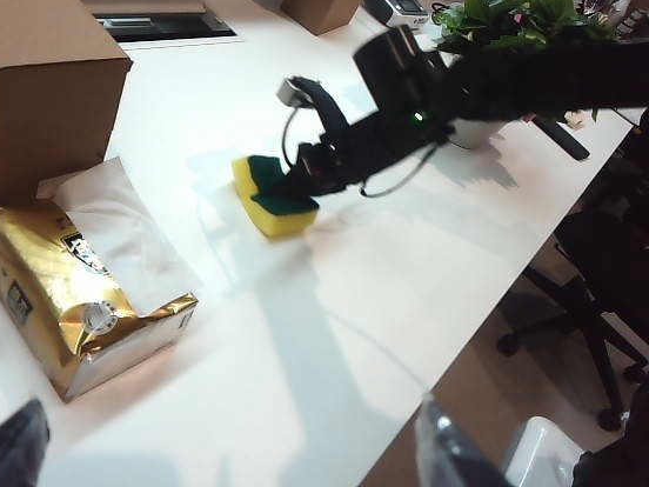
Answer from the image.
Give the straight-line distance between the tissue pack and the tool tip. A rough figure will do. Around 0.28 m, I'd say.
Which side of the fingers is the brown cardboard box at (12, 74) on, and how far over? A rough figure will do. I'd say 0.15 m to the left.
